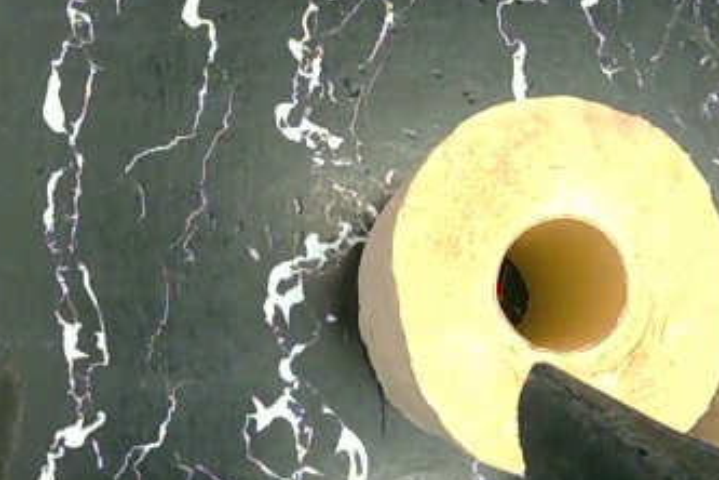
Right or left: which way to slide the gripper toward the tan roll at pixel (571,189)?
right
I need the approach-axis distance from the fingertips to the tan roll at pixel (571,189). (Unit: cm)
10.0 centimeters
